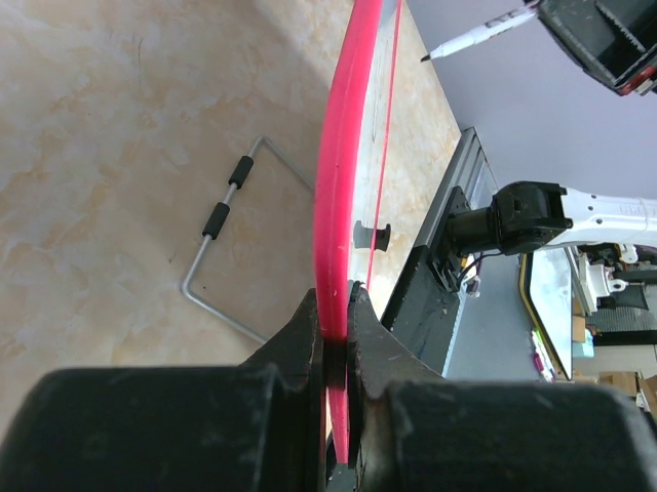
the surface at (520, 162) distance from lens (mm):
813
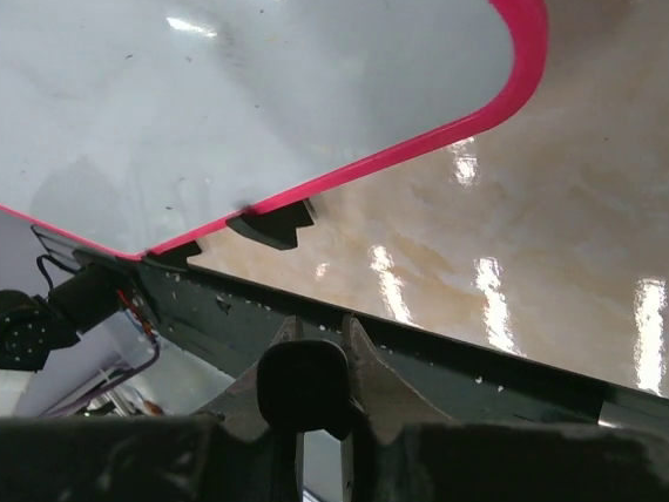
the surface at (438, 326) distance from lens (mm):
208
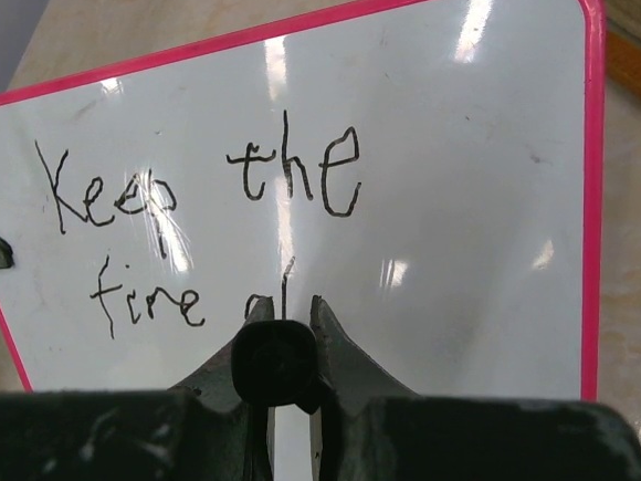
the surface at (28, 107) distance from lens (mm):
225
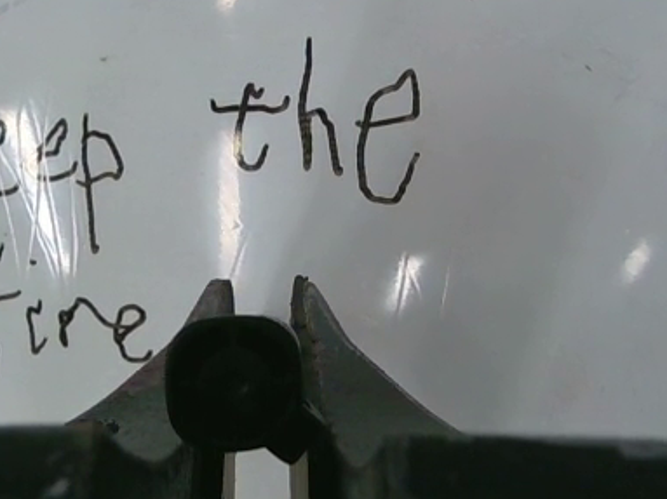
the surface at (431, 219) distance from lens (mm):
196
